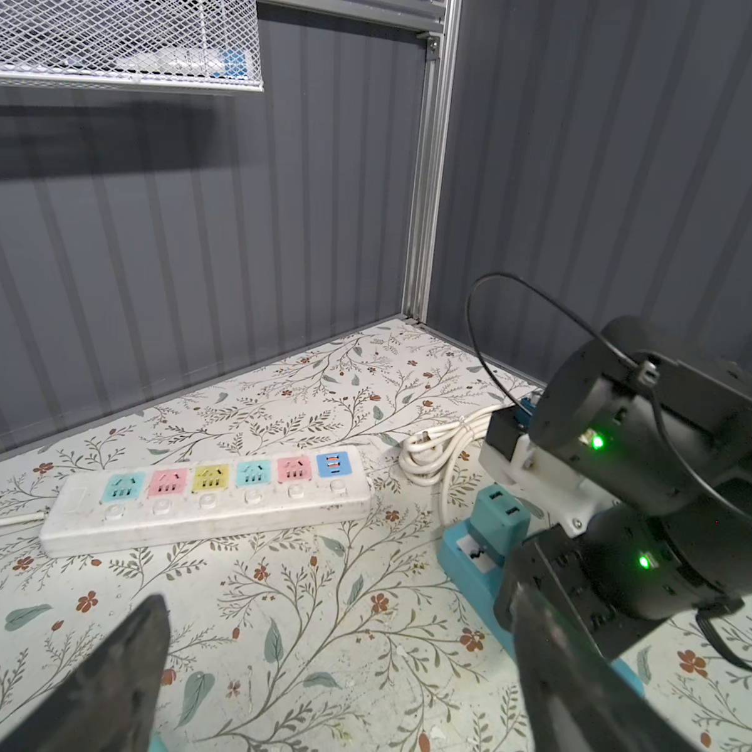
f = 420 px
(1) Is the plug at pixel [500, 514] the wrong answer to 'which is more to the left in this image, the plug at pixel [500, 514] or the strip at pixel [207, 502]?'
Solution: yes
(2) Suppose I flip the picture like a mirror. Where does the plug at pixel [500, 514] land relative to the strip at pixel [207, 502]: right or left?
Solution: left
